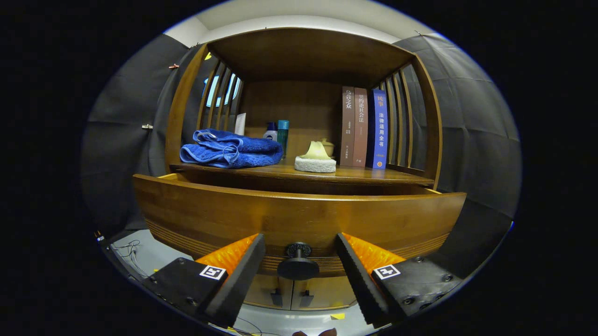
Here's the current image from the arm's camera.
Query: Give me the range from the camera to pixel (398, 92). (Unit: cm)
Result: Pixel (398, 92) sits about 33.0cm away.
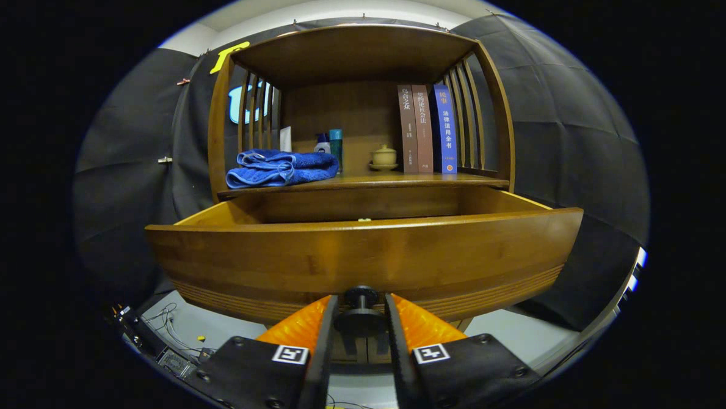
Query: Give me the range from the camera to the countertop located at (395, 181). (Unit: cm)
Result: The countertop located at (395, 181) sits about 29.9cm away.
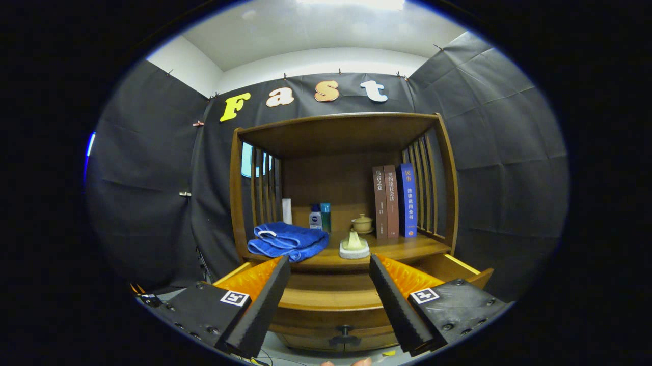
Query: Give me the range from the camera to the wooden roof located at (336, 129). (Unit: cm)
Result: The wooden roof located at (336, 129) sits about 43.1cm away.
